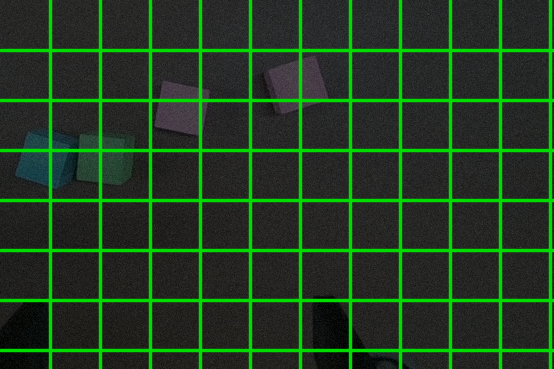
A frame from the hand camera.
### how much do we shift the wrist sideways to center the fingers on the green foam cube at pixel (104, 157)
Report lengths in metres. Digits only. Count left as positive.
0.122

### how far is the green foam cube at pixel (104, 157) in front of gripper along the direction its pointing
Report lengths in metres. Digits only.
0.411

